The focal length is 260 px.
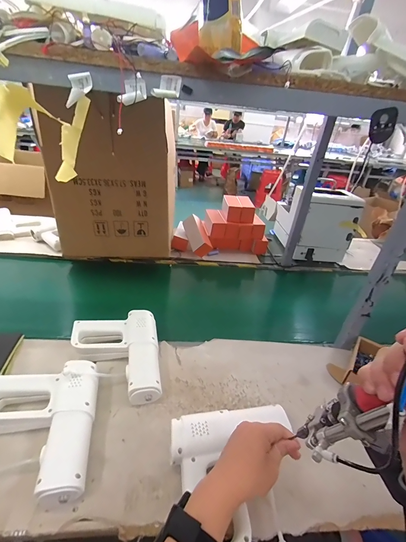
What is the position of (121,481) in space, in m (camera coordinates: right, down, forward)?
(-0.129, 0.334, 0.417)

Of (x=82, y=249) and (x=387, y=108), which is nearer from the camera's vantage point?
(x=387, y=108)

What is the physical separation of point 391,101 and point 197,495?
24.56 inches

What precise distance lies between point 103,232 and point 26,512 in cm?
69.4

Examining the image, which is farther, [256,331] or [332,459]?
[256,331]

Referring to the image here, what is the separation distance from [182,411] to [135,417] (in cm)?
9.0

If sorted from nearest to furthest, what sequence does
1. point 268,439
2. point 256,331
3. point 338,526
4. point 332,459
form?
1. point 332,459
2. point 268,439
3. point 338,526
4. point 256,331

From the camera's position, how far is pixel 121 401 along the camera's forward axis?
525 mm

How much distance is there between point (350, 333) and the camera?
677 millimetres

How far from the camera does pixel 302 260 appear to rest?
3.653ft

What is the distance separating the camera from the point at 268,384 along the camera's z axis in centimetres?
58.6

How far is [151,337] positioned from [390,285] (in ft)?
4.399

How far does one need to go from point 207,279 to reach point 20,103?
0.977m

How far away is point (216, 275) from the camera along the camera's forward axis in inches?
49.14

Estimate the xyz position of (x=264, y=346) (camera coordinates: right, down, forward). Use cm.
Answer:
(15.6, 19.3, 67.1)

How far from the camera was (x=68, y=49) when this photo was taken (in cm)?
35.9

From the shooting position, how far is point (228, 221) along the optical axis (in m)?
1.081

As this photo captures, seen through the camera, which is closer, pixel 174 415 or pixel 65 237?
pixel 174 415

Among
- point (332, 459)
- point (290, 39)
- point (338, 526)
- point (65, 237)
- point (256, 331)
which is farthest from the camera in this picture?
point (256, 331)

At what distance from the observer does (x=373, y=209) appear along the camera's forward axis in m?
1.790

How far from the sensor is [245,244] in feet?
3.703

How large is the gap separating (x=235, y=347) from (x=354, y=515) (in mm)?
348

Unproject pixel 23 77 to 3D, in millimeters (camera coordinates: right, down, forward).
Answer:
(-260, -281, 380)
